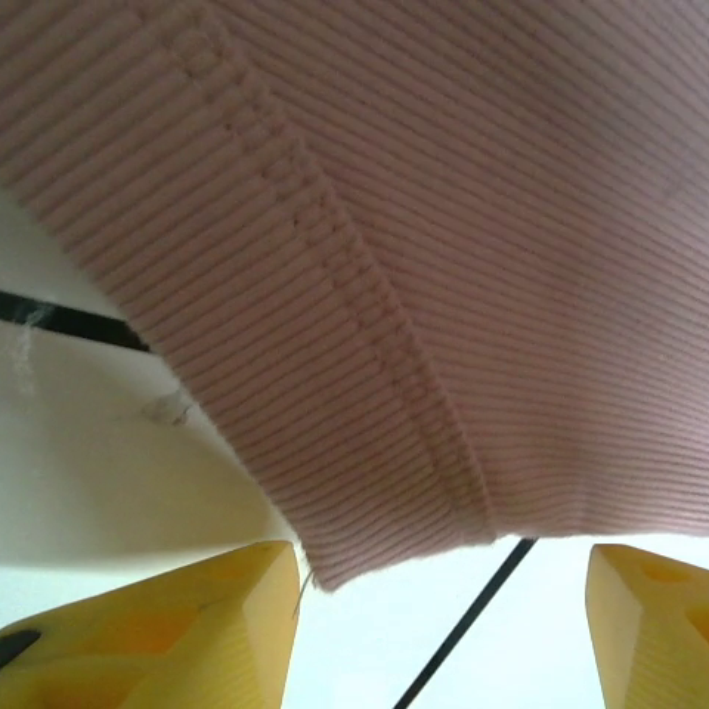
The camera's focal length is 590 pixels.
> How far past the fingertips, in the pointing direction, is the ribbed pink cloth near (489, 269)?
0.006 metres.
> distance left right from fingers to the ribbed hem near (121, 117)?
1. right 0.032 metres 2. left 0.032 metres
2
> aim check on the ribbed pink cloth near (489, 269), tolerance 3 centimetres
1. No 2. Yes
1
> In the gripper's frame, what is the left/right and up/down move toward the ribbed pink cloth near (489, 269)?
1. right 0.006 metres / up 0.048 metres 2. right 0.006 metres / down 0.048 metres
1
